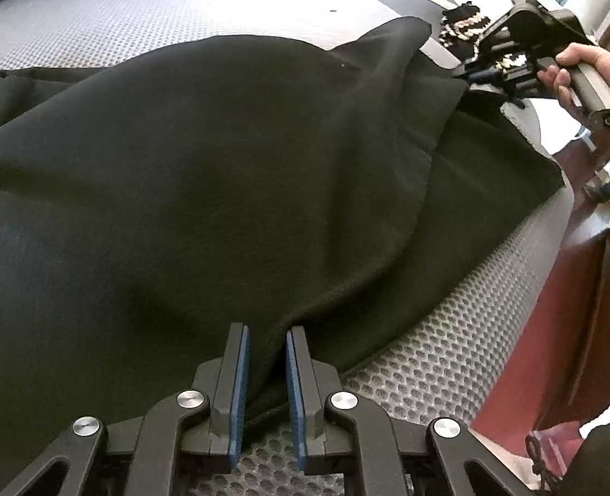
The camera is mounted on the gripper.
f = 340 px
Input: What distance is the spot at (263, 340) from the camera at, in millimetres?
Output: ~122mm
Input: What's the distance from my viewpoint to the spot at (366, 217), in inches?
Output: ~6.5in
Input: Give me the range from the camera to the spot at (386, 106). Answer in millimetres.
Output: ~212mm
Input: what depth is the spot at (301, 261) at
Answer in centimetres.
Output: ~14.3cm
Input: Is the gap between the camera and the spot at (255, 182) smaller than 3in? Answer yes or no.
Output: No
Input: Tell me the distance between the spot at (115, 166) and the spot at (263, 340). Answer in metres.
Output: ~0.101m
